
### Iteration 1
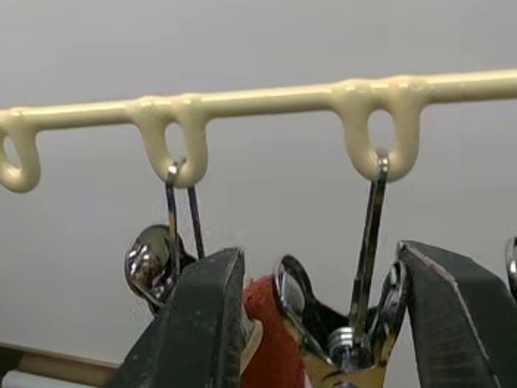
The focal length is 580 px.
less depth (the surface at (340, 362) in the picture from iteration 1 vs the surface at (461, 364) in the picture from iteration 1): The surface at (461, 364) in the picture from iteration 1.

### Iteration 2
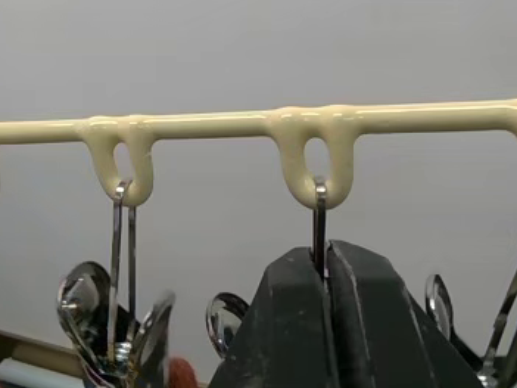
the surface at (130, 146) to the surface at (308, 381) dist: 97 mm.
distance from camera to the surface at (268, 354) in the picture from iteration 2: 68 mm.
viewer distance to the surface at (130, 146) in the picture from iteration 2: 147 mm.
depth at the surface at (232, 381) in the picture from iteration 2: 68 mm.
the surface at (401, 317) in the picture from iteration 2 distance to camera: 74 mm.
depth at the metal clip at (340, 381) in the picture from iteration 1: 117 mm.
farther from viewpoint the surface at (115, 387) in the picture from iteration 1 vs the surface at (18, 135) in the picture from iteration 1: The surface at (18, 135) in the picture from iteration 1.
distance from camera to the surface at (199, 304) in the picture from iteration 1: 78 mm.
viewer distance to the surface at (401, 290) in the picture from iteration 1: 103 mm.
